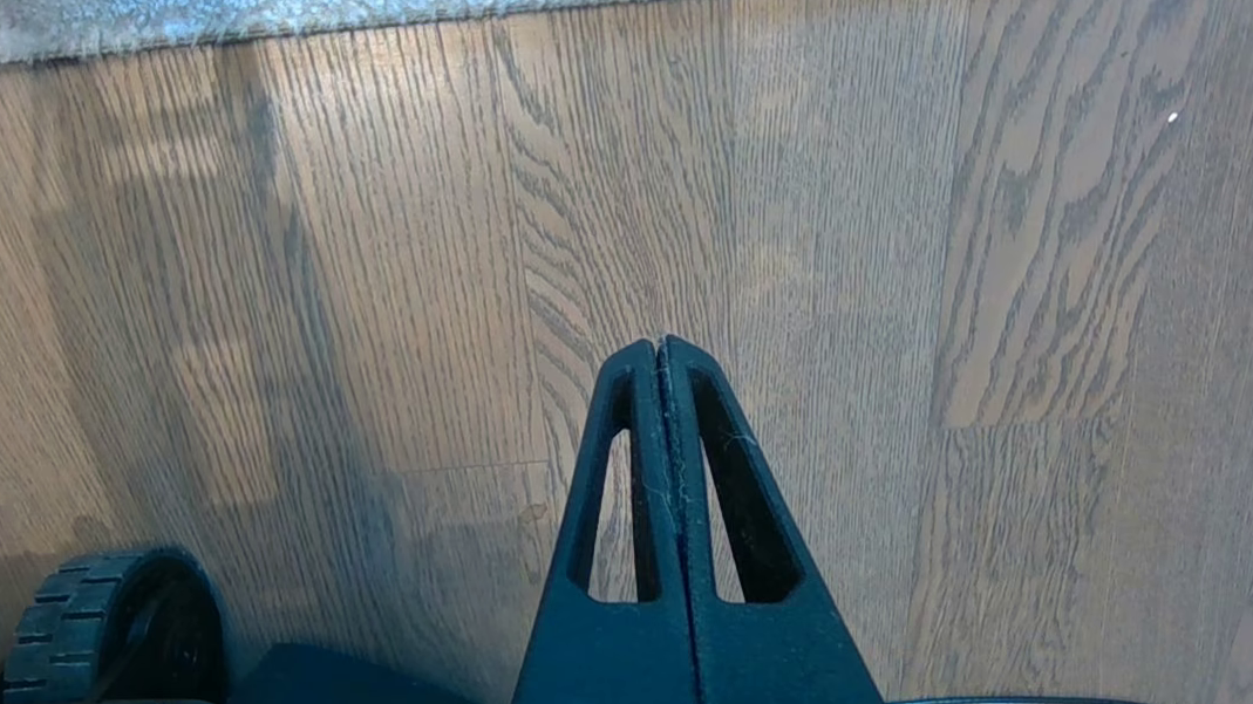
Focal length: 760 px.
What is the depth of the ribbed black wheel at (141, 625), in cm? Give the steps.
Actual size ≈ 12.3 cm
Endpoints: (16, 628), (219, 624)
Size in the image = sqrt((219 - 16)^2 + (628 - 624)^2) = 203 px
Depth = focal length * actual size / size in the image = 760 * 12.3 / 203 = 46.0 cm
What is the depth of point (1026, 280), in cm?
44.6
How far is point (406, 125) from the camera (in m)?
0.417
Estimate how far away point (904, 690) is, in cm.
57.2
